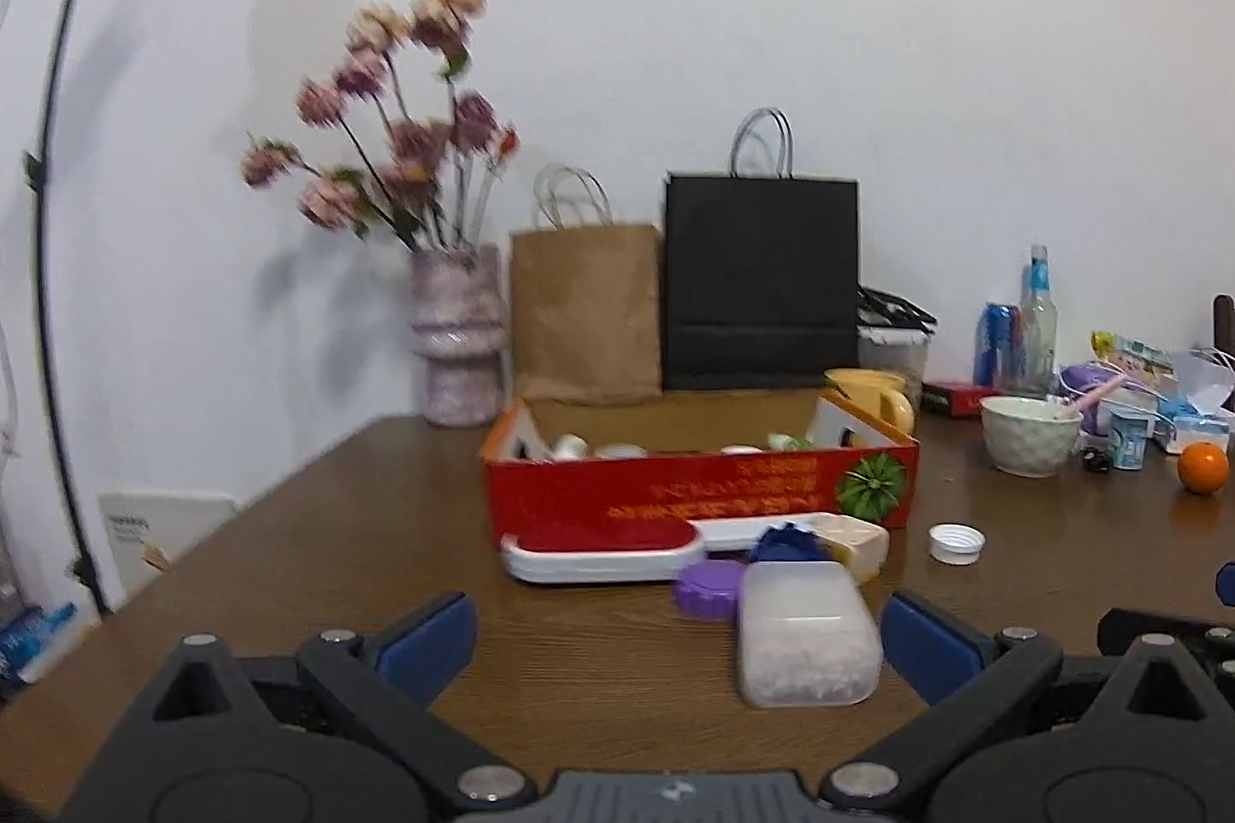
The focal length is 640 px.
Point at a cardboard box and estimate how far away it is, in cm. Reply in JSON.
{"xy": [861, 465], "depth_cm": 47.1}
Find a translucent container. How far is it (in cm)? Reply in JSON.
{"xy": [809, 646], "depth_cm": 28.0}
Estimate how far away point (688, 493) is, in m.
0.46
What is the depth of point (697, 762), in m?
0.25
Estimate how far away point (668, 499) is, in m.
0.46
